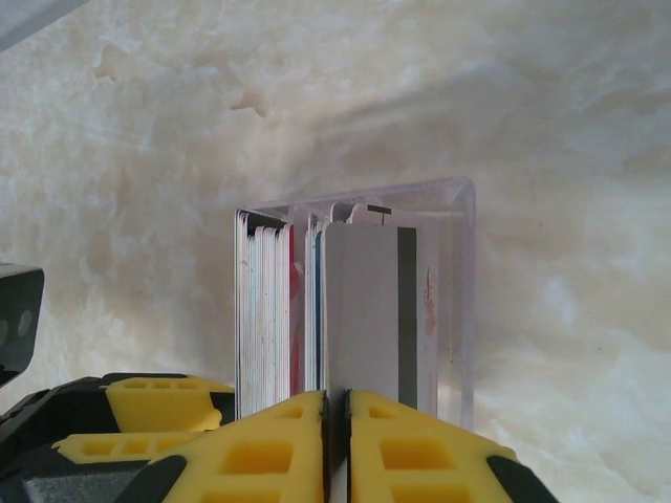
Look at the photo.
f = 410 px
<question>What is the distance between point (x=38, y=415) and point (x=85, y=452), measured point to point?
(A) 1.2 inches
(B) 1.8 inches
(C) 2.5 inches</question>
<answer>B</answer>
<question>How far away from the viewer does point (x=85, y=452) sit?
(A) 5.3 inches
(B) 13.4 inches
(C) 8.4 inches</question>
<answer>A</answer>
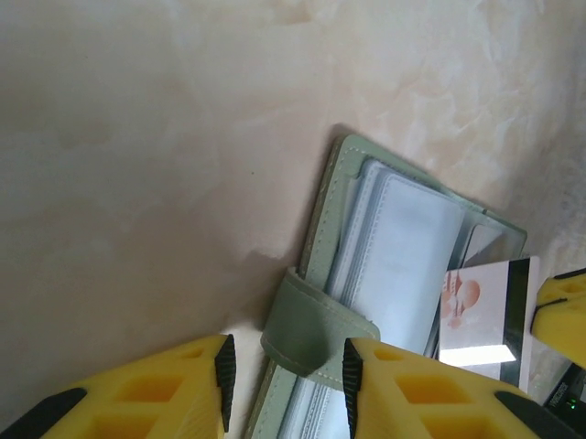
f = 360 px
<question>What is the distance between point (x=406, y=32) and point (x=158, y=117), measured point to point?
(A) 1.7 inches
(B) 3.4 inches</question>
<answer>B</answer>
<question>How far away from the viewer does point (x=492, y=248) sit?
(A) 6.6 inches
(B) 0.6 inches
(C) 3.0 inches
(D) 1.4 inches</question>
<answer>A</answer>
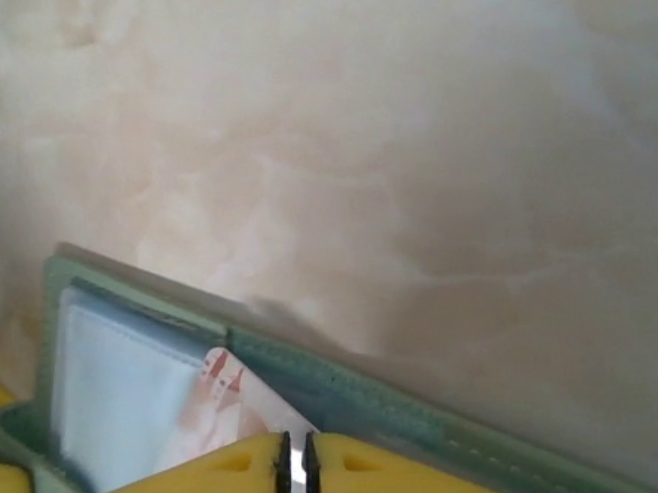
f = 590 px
<question>What is the distance between point (x=571, y=410) and point (x=296, y=171), measured point to point?
(A) 0.7 inches
(B) 1.2 inches
(C) 2.3 inches</question>
<answer>C</answer>
<question>How far away from the viewer does point (x=34, y=164) sit?
(A) 3.3 inches
(B) 5.5 inches</question>
<answer>B</answer>
